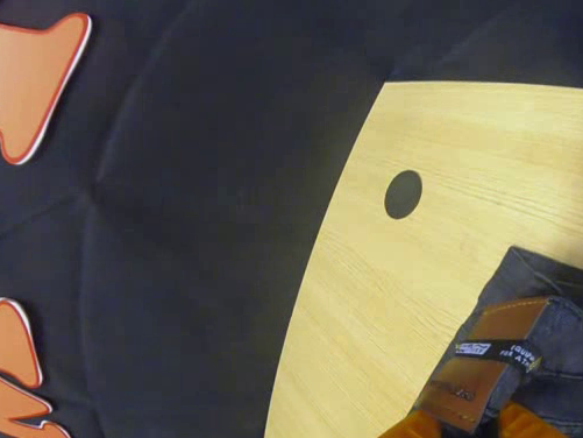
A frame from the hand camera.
What is the depth value of the spot at pixel column 542, row 22? No need to be exact. Reply in plain English.
Answer: Somewhere near 42 centimetres.
What is the depth value of the spot at pixel column 318, row 209? No need to be exact. Reply in plain English.
Answer: Somewhere near 54 centimetres.
What is the depth value of the spot at pixel column 327, row 83? No need to be exact. Reply in plain English.
Answer: Somewhere near 49 centimetres.
What is the depth value of the spot at pixel column 217, row 266? No need to be exact. Reply in plain English.
Answer: Somewhere near 52 centimetres.
What is the depth value of the spot at pixel column 567, row 207? No need to be exact. Reply in plain English.
Answer: Somewhere near 21 centimetres.
